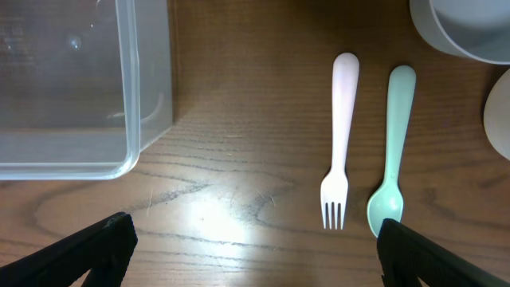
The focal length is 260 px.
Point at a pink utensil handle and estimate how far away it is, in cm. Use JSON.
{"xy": [346, 66], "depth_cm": 21.9}
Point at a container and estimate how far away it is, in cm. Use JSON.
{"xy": [85, 79], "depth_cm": 23.6}
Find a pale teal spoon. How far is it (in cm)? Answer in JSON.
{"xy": [385, 207], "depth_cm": 24.5}
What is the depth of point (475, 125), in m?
0.231
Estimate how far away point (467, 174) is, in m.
0.241
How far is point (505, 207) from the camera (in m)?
0.247
